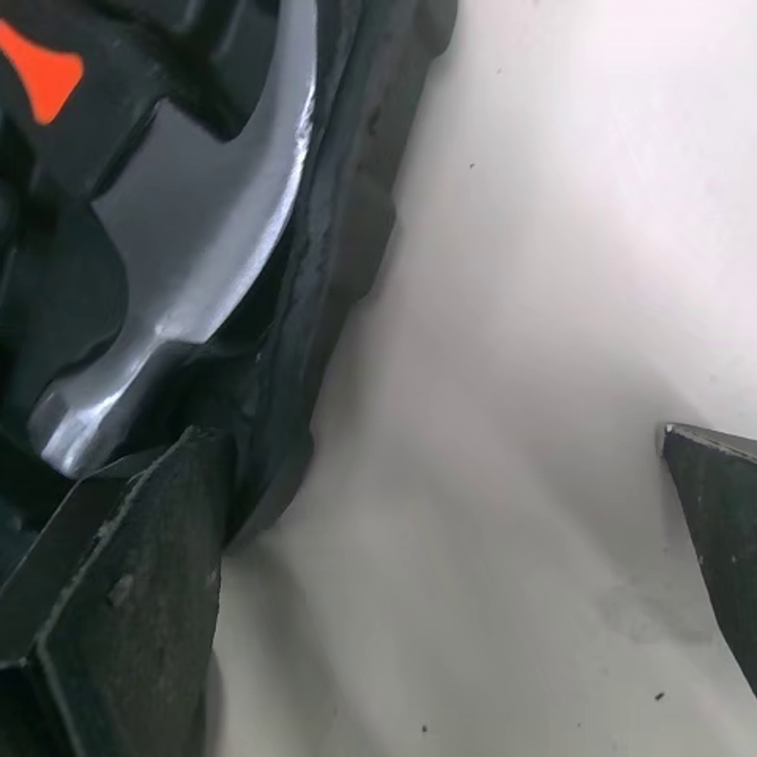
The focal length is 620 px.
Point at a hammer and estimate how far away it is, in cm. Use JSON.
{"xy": [188, 268], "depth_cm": 9.5}
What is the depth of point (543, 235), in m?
0.11
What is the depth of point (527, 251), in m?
0.11
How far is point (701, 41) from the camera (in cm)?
10.1
